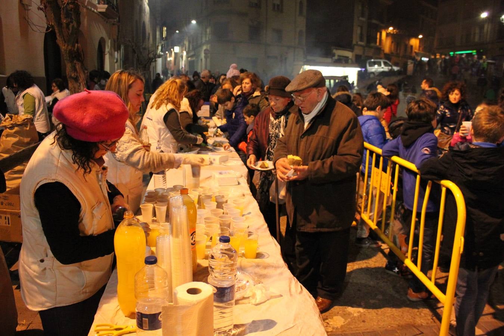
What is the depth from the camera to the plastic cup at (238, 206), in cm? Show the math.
Opposite edges: (240, 199), (241, 215)
Real span across the line of sight ≈ 13.6 cm
Span in pixels = sqrt((241 - 240)^2 + (215 - 199)^2) = 16 px
Focal length ≈ 370 px
Depth = focal length * real span / span in pixels = 370 * 13.6 / 16 = 314.5 cm
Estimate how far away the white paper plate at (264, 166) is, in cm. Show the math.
Opposite edges: (252, 166), (273, 165)
Real span across the line of sight ≈ 22.2 cm
Span in pixels = sqrt((273 - 252)^2 + (166 - 165)^2) = 21 px
Depth = focal length * real span / span in pixels = 370 * 22.2 / 21 = 391.1 cm
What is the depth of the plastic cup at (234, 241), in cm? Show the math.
Opposite edges: (234, 231), (237, 251)
Real span across the line of sight ≈ 12.3 cm
Span in pixels = sqrt((237 - 234)^2 + (251 - 231)^2) = 20 px
Depth = focal length * real span / span in pixels = 370 * 12.3 / 20 = 227.6 cm
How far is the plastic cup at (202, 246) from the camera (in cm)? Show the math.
Opposite edges: (201, 233), (201, 259)
Real span across the line of sight ≈ 15.5 cm
Span in pixels = 259 - 233 = 26 px
Depth = focal length * real span / span in pixels = 370 * 15.5 / 26 = 220.6 cm
